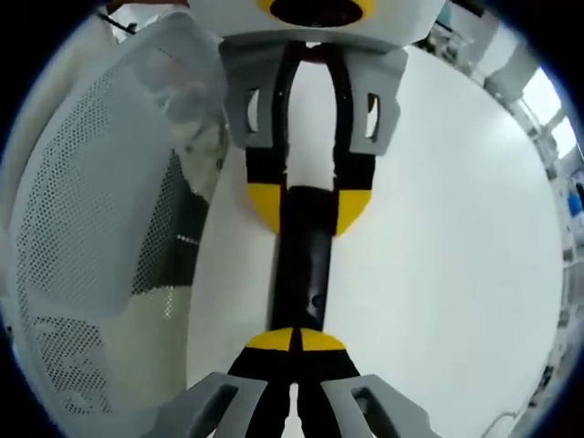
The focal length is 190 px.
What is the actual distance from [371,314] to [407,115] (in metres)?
0.24

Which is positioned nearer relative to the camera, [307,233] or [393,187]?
[307,233]

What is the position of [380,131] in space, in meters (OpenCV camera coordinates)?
(0.048, -0.056, 0.088)

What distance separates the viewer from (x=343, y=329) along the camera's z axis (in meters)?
0.13

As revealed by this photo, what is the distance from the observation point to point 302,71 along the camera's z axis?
0.665 ft

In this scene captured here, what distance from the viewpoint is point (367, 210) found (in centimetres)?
15.6

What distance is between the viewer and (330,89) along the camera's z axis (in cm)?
19.2

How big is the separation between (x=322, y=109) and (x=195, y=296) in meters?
0.23

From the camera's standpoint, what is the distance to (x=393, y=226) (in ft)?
0.50

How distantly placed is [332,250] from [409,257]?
7.1cm

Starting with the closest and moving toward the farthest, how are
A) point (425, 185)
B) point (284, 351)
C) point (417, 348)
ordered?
point (284, 351) → point (417, 348) → point (425, 185)

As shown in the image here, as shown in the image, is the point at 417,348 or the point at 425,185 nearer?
the point at 417,348

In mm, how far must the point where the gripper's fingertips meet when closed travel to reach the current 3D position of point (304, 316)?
5

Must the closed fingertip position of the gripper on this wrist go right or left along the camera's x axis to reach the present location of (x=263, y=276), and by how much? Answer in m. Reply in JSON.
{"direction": "left", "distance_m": 0.034}

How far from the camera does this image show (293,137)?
173 mm

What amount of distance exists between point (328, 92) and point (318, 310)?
23.9cm

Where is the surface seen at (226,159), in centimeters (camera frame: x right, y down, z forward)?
(-6.4, -7.2, 16.8)

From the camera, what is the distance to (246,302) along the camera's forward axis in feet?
0.46

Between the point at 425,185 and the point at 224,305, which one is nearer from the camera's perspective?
the point at 224,305

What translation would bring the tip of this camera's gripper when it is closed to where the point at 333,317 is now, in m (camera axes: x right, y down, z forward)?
(0.020, 0.009, 0.010)

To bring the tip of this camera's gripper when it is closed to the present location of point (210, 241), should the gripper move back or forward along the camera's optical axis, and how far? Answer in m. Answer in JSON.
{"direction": "forward", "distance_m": 0.022}

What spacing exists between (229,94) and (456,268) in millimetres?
239

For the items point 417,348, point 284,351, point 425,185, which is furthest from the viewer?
point 425,185

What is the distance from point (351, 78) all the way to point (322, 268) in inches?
4.74

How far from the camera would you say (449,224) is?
0.15 metres

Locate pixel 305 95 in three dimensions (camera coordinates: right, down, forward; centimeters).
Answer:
(1.4, -16.7, 18.9)

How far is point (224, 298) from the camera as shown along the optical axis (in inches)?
5.50
